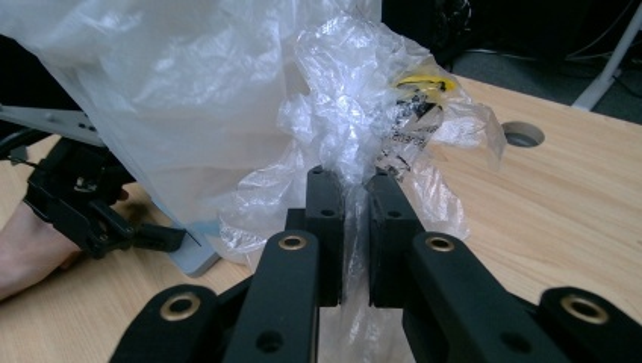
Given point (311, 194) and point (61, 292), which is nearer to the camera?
point (311, 194)

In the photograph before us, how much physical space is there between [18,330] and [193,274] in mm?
157

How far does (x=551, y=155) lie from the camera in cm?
35.5

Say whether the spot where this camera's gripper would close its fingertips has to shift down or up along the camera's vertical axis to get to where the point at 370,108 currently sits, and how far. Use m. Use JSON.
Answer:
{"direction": "up", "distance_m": 0.034}

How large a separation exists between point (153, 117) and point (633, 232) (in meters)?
0.380

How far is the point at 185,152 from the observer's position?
0.184 meters

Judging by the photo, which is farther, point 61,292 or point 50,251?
point 61,292

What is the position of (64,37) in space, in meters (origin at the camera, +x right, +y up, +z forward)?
(-0.107, 0.061, 0.137)

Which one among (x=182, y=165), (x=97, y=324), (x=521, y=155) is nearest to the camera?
(x=182, y=165)

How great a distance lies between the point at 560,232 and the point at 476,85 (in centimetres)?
25.3

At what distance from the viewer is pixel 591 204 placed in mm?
306

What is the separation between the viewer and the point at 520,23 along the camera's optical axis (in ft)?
5.240

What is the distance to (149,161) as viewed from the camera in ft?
0.618

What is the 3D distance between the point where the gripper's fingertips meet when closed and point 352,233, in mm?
20

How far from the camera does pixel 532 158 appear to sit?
0.357 metres

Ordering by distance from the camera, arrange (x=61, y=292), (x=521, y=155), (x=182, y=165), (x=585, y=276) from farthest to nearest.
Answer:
(x=521, y=155) > (x=61, y=292) > (x=585, y=276) > (x=182, y=165)

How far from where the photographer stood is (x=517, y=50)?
1.739 m

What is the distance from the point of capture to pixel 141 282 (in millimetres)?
307

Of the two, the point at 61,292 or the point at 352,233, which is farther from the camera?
the point at 61,292

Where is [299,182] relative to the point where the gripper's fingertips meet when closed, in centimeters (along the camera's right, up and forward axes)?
(-1.7, 0.6, 1.7)

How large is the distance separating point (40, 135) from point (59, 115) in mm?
48

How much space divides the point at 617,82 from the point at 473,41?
0.666 m

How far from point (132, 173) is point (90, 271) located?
0.599ft

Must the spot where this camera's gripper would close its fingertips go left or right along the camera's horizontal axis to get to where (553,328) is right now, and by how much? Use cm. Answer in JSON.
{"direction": "right", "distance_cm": 3.1}

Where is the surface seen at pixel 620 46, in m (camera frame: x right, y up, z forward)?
(1.238, 0.559, 1.354)

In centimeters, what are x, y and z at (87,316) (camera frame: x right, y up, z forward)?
(-20.6, -12.0, 28.9)

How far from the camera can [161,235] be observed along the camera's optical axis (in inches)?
11.53
